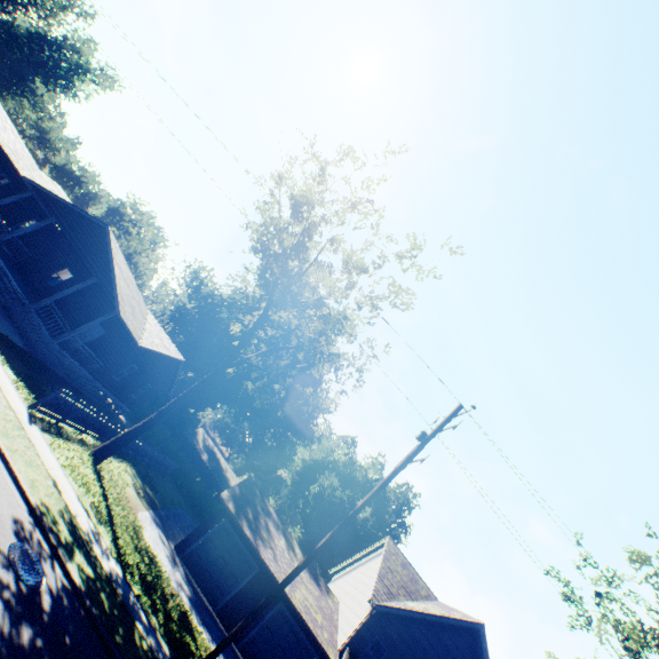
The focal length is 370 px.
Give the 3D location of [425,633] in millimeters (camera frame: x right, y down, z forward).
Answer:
(5598, 17862, 21483)

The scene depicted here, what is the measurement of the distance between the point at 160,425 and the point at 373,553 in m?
26.5

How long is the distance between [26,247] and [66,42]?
76279 mm

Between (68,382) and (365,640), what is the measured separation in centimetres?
2311

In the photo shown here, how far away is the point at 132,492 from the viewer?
19.8m

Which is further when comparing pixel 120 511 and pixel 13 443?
pixel 120 511

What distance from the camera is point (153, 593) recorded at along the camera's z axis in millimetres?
13262

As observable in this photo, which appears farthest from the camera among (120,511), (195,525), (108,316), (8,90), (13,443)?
(8,90)

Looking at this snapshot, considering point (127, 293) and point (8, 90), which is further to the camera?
point (8, 90)

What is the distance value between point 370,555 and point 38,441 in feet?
82.8

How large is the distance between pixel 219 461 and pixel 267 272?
4098 cm

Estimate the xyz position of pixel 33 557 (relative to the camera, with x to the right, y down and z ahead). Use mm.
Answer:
(-6590, 5079, 8127)

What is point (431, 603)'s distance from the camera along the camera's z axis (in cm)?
2497

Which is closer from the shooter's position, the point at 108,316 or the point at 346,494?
the point at 108,316

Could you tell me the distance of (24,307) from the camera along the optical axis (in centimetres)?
1963

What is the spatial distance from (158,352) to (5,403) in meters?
14.9

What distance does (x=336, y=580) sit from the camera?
1149 inches

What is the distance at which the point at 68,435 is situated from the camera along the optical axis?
15.9m

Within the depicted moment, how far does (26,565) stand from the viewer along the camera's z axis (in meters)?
7.73

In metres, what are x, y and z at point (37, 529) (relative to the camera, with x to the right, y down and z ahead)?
(-7.21, 4.92, 8.99)

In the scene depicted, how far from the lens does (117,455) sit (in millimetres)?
21997

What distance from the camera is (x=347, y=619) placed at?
22.4 meters

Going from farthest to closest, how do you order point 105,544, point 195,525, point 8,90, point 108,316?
point 8,90 → point 195,525 → point 108,316 → point 105,544
